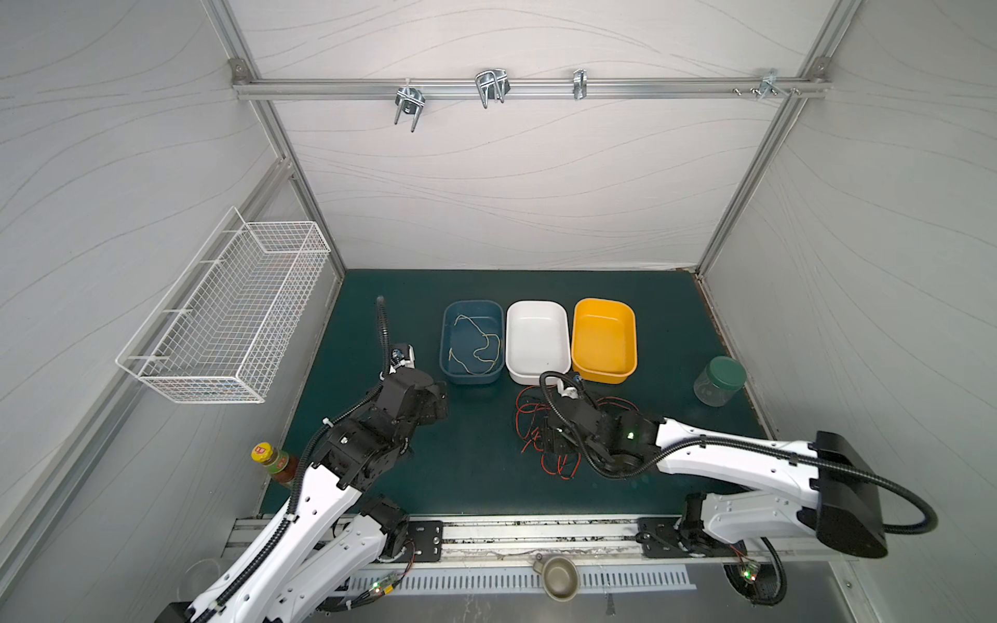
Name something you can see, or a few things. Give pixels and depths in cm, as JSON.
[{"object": "yellow cable", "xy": [486, 335], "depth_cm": 106.6}, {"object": "green lid glass jar", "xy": [713, 387], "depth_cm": 88.2}, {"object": "blue plastic bin", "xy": [471, 338], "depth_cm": 106.6}]
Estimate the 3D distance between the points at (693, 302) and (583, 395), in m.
0.678
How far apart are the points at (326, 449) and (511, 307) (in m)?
0.647
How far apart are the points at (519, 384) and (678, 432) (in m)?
0.488
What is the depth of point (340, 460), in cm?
48.1
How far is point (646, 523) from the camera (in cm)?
76.7
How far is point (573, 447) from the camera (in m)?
0.586
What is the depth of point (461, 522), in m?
0.781
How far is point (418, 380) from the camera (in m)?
0.560
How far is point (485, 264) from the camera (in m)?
1.264
